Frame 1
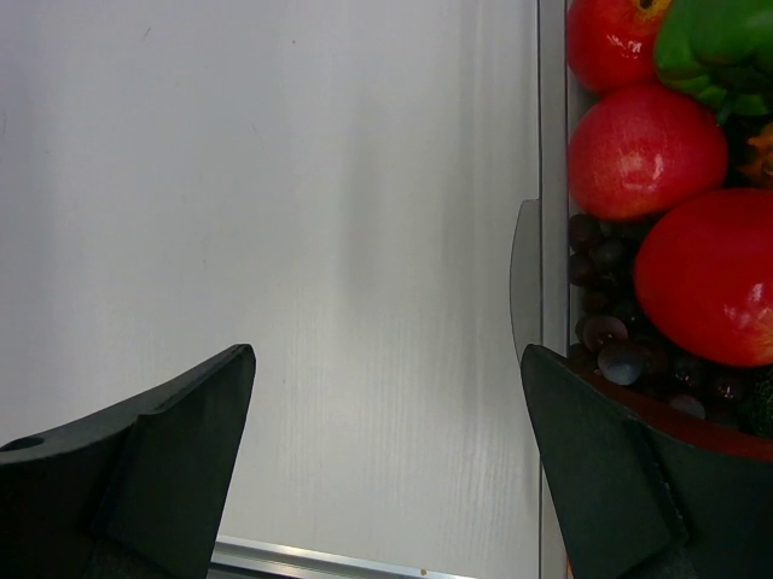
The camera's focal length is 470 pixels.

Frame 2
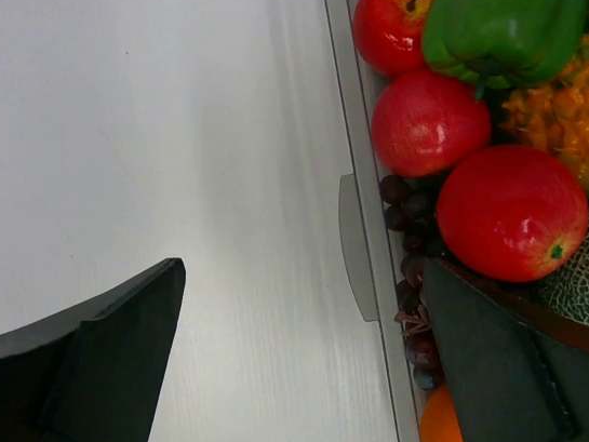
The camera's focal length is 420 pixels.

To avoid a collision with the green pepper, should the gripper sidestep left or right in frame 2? Left
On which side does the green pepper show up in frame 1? Right
